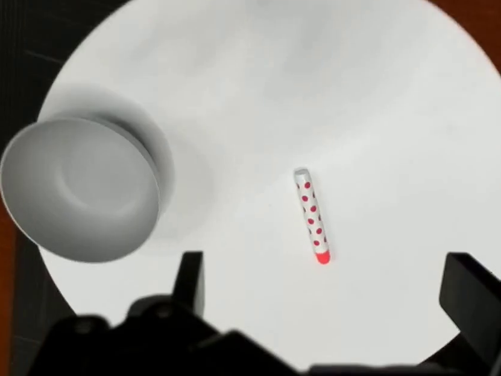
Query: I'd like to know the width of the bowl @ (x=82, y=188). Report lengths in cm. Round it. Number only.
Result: 17
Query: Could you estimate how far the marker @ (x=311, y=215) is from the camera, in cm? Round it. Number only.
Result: 53
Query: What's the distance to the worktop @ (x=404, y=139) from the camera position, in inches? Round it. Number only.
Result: 19
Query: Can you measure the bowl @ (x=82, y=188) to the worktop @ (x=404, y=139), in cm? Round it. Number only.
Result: 38
